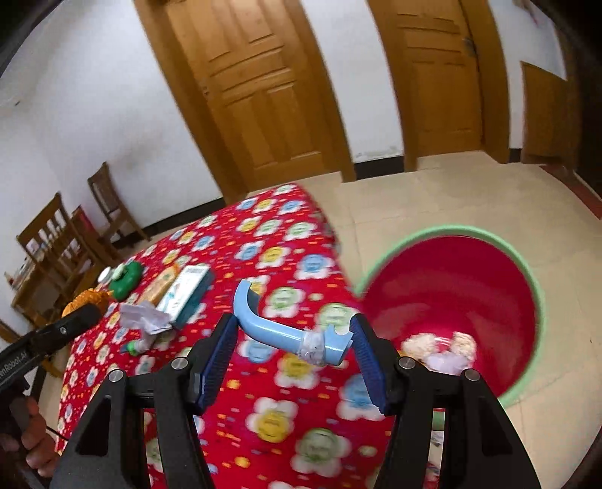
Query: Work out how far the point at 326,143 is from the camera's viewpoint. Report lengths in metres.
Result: 1.513 metres.
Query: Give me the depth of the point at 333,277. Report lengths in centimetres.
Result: 23.4 centimetres.
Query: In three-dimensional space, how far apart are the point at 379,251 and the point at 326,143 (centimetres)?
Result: 95.2 centimetres.
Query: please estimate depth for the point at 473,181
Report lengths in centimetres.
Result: 112.4 centimetres.
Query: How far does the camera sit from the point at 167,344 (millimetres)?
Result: 233 millimetres.
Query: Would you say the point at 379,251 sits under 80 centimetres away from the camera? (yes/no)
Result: No.
